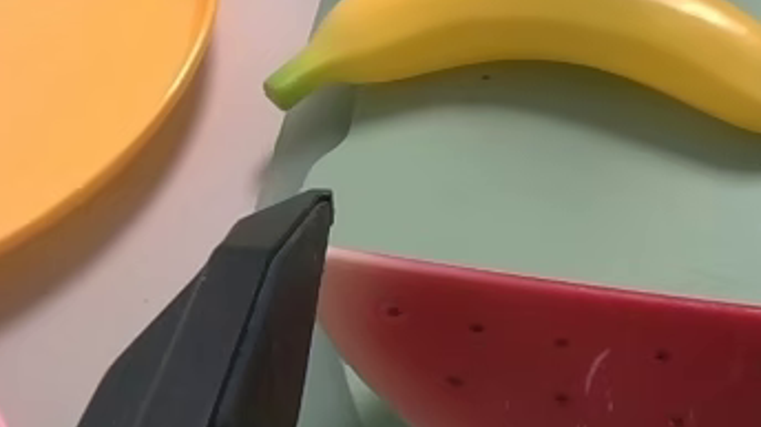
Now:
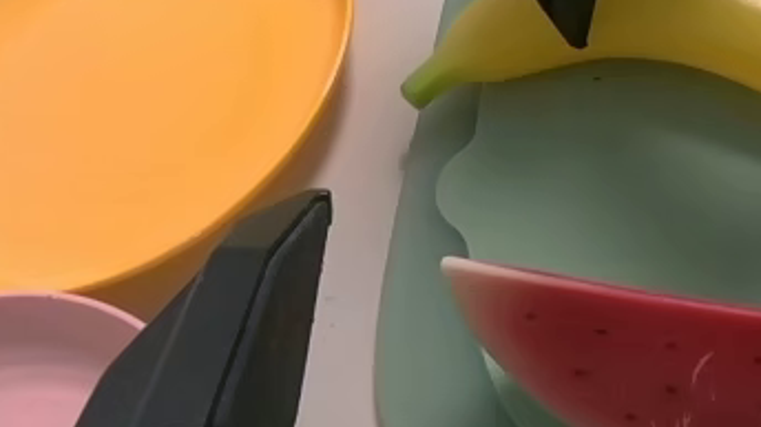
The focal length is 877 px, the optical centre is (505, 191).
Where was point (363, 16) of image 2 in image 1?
[232, 12]
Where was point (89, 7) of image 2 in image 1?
out of view
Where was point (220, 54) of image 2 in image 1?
[64, 46]
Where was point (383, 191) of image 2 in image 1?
[243, 197]
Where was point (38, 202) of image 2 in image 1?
out of view
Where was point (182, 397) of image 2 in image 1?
on the gripper
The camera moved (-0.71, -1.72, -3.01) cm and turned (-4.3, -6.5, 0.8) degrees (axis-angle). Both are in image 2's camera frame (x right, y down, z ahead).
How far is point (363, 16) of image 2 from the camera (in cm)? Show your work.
Same point in image 1: (232, 12)
Lens distortion: small
Corrected for the turn = (232, 12) rotated by (4.3, 6.5, -0.8) degrees = (331, -49)
Disparity in y = -49 − 16 = -65 px
Pixels from centre = -49 − 191 = -240 px
Depth = (focal length × move down − pixels from centre × move ahead) / disparity = (877 × (-1.72) − (-240) × (-3.01)) / (-65) = (-1508.44 − 722.4) / (-65) = -2230.84 / (-65) = 34.3 cm
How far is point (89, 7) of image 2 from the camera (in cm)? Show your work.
Same point in image 1: out of view, so can't triangulate
Depth ≈ 37.6 cm
